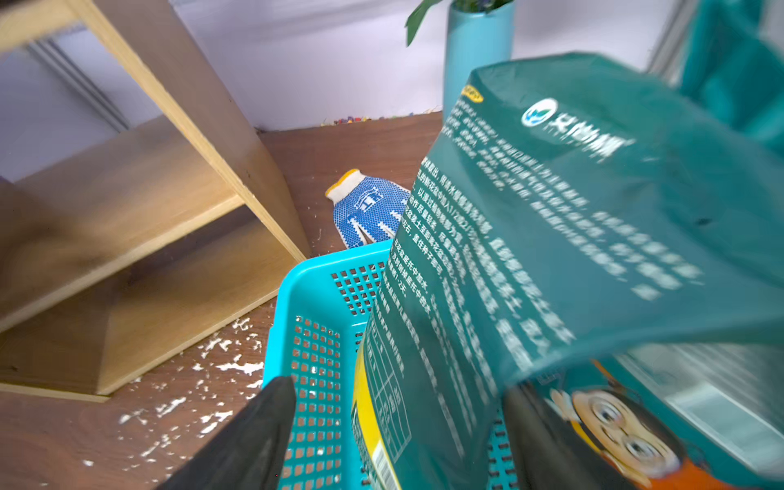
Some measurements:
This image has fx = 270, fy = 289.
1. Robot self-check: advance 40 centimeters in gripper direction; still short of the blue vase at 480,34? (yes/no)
No.
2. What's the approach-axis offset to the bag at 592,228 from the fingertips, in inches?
About 0.4 inches.
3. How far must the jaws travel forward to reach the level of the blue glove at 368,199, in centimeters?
38.2 centimeters along the approach axis.
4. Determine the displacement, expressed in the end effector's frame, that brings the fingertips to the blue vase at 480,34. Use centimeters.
Go 9.2 centimeters to the right, 14.0 centimeters up and 29.4 centimeters forward.
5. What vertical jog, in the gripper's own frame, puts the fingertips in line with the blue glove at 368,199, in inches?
It's 2.5 inches down in the gripper's frame.
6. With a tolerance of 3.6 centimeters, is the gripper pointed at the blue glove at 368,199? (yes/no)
No.
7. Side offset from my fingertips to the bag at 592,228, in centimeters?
Looks like 5.7 centimeters to the right.
